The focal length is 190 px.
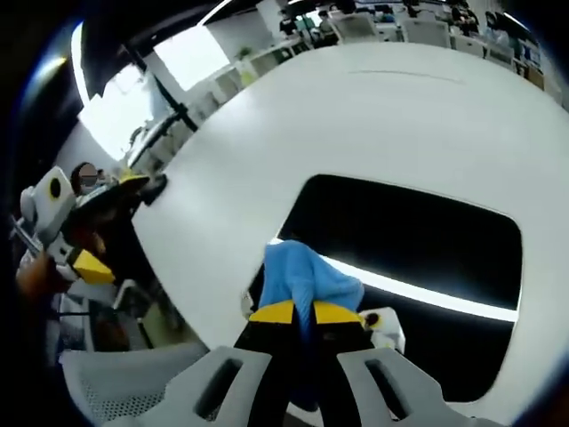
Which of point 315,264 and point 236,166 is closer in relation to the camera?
point 315,264

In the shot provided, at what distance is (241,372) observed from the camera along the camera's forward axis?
44 mm

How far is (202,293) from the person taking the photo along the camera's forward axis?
0.179 meters

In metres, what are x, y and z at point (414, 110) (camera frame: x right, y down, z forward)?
(0.181, -0.157, 0.202)

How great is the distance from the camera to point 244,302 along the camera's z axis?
151 millimetres

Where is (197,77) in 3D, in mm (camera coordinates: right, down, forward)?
(-2020, -2964, 2802)

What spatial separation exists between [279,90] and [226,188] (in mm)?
357

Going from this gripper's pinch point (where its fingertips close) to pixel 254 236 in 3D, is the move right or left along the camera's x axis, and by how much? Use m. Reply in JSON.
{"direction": "left", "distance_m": 0.050}

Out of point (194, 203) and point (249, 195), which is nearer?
point (249, 195)

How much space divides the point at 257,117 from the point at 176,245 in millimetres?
303

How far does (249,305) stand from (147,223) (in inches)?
14.24

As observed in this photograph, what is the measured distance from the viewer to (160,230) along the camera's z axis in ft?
0.948

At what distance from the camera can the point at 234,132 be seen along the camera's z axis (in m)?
0.367

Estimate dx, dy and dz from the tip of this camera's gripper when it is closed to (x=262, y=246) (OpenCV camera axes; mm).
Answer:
(-40, -26, 52)

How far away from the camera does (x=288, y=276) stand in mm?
120

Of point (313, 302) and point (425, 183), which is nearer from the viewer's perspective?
point (313, 302)

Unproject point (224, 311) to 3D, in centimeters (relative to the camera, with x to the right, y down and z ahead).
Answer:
(-6.6, 9.2, 15.7)

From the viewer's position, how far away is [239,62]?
2923mm

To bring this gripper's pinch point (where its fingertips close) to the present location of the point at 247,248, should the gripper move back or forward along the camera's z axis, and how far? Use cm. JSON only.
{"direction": "forward", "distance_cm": 5.7}

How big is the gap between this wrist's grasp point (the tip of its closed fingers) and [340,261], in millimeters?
35

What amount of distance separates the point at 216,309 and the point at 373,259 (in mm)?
154

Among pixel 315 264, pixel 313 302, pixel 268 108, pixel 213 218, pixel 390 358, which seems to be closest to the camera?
pixel 390 358

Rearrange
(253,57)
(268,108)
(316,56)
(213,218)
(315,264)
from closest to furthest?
(315,264), (213,218), (268,108), (316,56), (253,57)

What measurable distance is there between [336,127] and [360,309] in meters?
0.227

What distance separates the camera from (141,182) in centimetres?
19.4

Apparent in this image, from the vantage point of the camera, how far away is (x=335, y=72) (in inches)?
15.13
